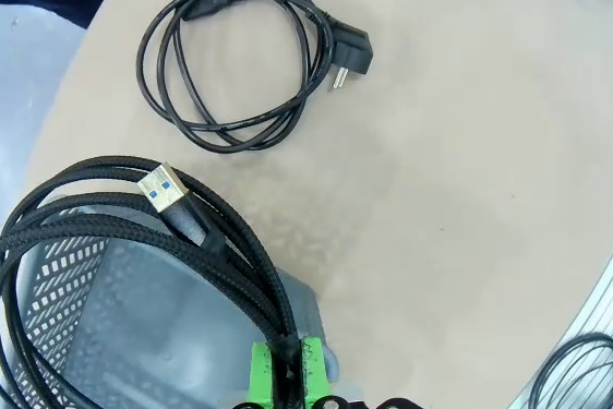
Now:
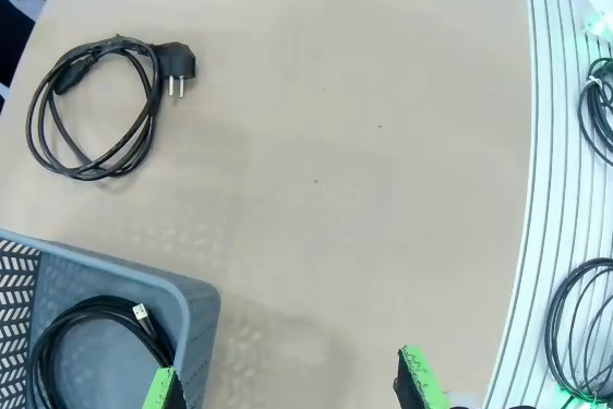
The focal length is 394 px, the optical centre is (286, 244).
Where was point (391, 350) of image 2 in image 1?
[436, 382]
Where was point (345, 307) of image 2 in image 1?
[418, 341]
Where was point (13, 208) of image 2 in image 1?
[98, 137]
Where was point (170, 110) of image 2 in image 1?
[322, 95]
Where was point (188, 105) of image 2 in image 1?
[344, 99]
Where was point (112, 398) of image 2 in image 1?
[175, 359]
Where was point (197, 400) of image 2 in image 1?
hidden
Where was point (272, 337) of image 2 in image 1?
[348, 348]
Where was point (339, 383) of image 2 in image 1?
[387, 396]
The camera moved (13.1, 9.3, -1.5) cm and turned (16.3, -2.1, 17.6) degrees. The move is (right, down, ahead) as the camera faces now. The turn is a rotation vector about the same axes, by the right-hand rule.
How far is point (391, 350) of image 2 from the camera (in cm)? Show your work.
In image 1: (436, 382)
Lens distortion: too large to triangulate
Depth ≈ 34.3 cm
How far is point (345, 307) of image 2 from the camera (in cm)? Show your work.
In image 1: (418, 341)
Lens distortion: too large to triangulate
Depth ≈ 34.7 cm
